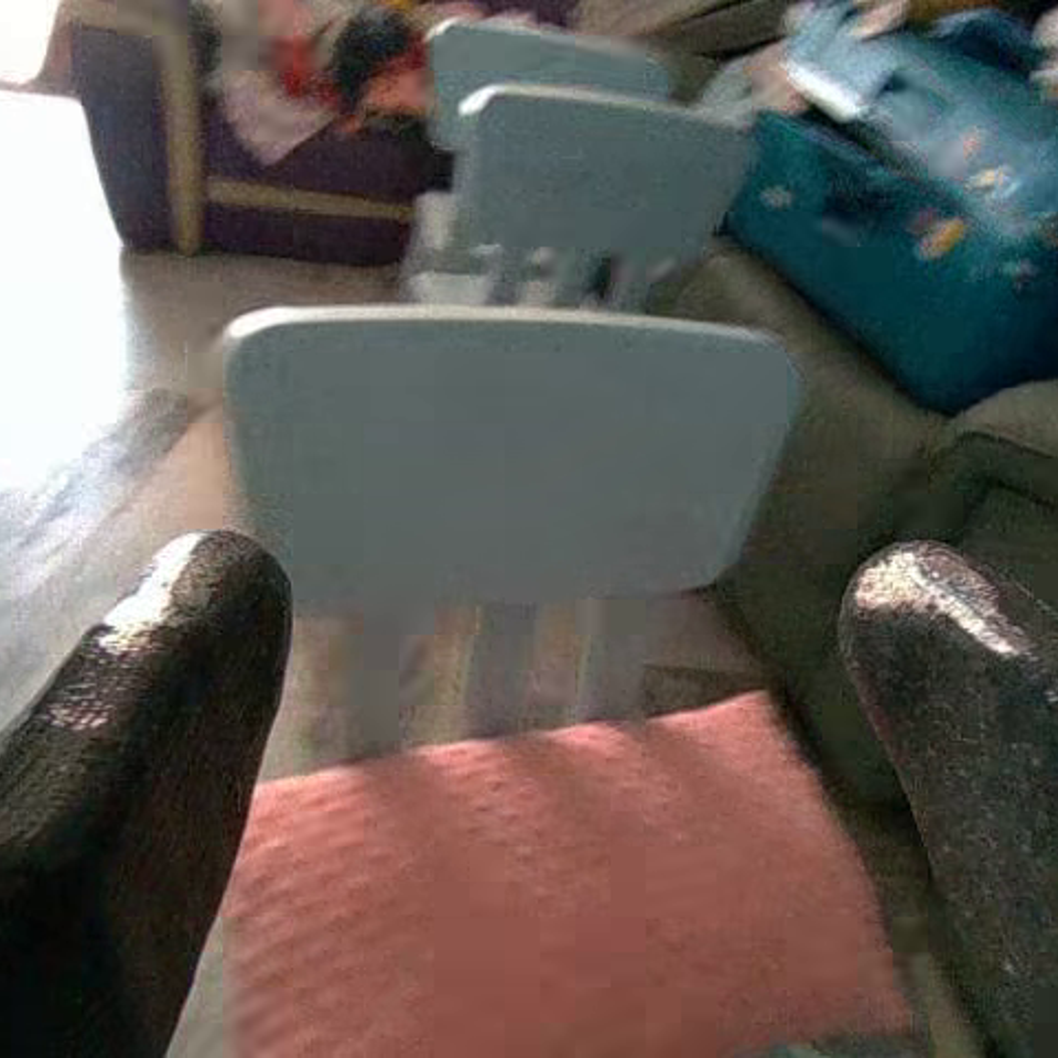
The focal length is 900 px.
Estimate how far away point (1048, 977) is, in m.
0.071
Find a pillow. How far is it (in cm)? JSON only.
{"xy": [547, 882], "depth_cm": 53.8}
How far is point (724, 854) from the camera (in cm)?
58.0
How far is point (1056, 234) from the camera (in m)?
0.850
